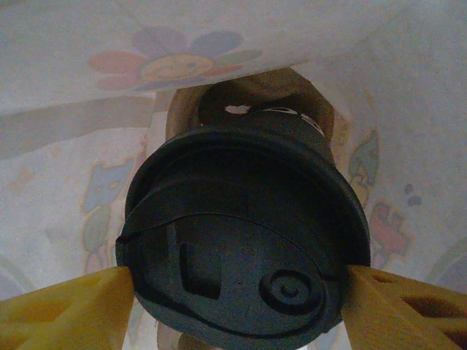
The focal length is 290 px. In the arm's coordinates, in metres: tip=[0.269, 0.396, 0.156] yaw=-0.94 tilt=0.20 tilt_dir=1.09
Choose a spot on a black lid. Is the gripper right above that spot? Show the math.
Black lid: pixel (244, 227)
Going straight down, the gripper lands at: (234, 284)
Gap right in the picture: about 0.004 m
Gap up in the picture: about 0.023 m
Picture right, in the arm's axes = (cos(yaw), sin(yaw)) = (cos(-0.94), sin(-0.94)) = (0.590, -0.808)
Picture up, in the arm's axes = (-sin(yaw), cos(yaw)) = (0.808, 0.590)
Move = gap right * picture right + gap up * picture up = 0.004 * (0.590, -0.808) + 0.023 * (0.808, 0.590) = (0.021, 0.010) m
Target = tip + move = (0.269, 0.396) + (0.021, 0.010) = (0.290, 0.406) m
Distance to move = sqrt(0.021^2 + 0.010^2) = 0.023 m
Lined up (within 0.02 m)? 0.023 >= 0.02, so no
